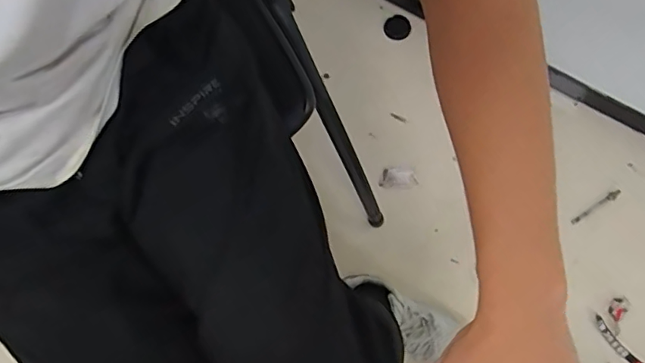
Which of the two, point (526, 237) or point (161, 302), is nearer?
point (526, 237)

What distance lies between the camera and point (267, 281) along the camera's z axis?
1.372 ft

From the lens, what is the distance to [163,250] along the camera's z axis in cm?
44.6

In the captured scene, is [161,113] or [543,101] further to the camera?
[161,113]

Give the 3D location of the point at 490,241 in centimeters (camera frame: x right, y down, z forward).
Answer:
(10.3, 3.6, 31.0)

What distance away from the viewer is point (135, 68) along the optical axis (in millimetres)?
431

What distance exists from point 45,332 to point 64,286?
3.8 cm

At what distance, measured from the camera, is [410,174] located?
99.3 centimetres

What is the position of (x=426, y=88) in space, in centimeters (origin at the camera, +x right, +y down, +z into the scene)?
(20.9, -18.4, 104.5)

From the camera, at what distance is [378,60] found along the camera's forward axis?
1094 mm

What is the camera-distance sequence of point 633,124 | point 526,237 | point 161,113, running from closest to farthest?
point 526,237, point 161,113, point 633,124

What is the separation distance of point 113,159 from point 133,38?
0.318ft

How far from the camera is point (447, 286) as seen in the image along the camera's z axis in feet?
3.017

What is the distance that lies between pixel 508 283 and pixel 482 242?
30 mm

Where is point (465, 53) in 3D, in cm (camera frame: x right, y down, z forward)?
(8.4, -7.4, 30.5)

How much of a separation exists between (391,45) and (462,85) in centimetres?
81.6

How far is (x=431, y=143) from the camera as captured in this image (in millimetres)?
998

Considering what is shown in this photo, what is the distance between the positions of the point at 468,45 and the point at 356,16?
0.864 meters

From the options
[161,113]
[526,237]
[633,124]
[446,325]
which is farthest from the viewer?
[633,124]

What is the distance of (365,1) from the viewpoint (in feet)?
3.702

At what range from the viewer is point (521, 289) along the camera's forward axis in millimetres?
291

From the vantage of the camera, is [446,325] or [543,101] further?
[446,325]

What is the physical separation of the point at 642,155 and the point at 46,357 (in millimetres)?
994
